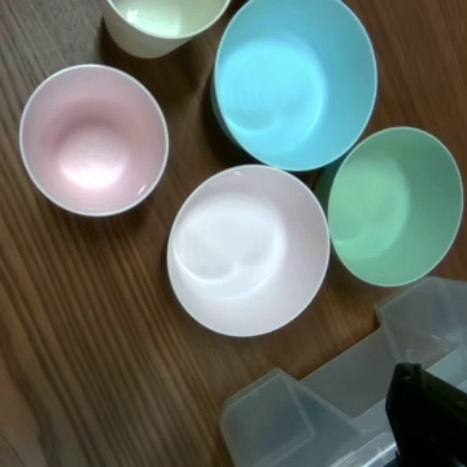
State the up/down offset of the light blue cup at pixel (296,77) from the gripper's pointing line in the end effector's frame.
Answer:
Moving 3.9 cm up aligns it.
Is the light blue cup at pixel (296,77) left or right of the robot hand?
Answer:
I'm going with right.
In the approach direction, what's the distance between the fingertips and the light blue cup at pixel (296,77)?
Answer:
That'd be 27.4 cm.
